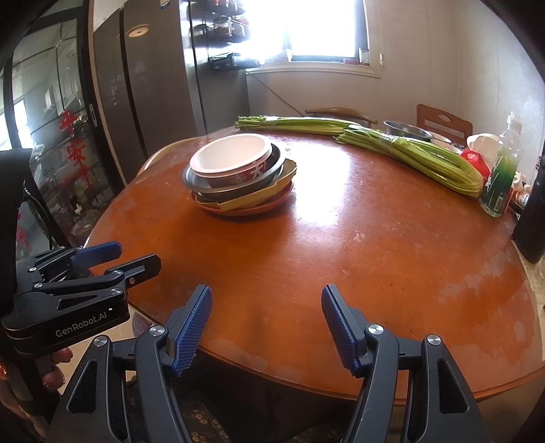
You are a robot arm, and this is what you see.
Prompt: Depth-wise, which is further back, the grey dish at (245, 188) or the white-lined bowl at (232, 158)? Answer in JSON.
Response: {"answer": "white-lined bowl"}

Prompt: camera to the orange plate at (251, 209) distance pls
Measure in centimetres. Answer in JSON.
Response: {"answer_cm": 25.5}

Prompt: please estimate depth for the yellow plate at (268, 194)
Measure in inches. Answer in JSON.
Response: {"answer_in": 9.6}

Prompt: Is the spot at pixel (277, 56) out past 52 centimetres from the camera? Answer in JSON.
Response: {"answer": true}

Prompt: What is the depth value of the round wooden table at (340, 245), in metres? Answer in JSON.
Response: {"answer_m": 0.236}

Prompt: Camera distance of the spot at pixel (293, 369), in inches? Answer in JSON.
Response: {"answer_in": 5.5}

